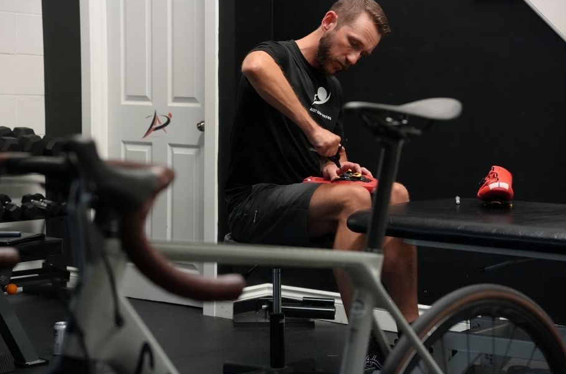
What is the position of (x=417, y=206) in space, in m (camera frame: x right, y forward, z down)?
(0.39, 2.31, 0.06)

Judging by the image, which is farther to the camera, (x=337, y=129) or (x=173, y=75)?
(x=173, y=75)

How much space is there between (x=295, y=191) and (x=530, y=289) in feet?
4.55

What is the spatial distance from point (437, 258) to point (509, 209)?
1.26 metres

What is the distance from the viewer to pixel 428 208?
2.27 meters

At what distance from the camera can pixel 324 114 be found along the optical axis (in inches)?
110

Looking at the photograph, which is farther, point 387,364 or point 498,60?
point 498,60

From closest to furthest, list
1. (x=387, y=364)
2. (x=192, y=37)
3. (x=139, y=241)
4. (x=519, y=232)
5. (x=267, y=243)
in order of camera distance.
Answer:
(x=139, y=241) < (x=387, y=364) < (x=519, y=232) < (x=267, y=243) < (x=192, y=37)

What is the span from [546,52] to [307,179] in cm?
134

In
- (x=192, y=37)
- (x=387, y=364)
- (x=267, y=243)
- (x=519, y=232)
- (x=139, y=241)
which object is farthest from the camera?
(x=192, y=37)

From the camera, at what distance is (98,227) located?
829mm

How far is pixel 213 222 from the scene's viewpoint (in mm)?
3965

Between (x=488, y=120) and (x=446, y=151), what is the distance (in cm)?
23

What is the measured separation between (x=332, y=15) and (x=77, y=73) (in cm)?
223

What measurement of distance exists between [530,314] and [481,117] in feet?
6.92

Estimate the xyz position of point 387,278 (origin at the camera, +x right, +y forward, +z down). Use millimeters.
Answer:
(308, 2358, 271)

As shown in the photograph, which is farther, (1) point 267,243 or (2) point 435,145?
(2) point 435,145

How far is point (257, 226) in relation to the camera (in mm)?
2515

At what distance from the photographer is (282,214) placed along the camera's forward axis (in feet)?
8.03

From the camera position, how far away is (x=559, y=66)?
3262 millimetres

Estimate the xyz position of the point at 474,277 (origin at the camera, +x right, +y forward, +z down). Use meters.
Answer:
(0.83, 3.46, 0.40)

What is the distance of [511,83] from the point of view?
3388 millimetres

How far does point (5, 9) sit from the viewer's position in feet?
14.9
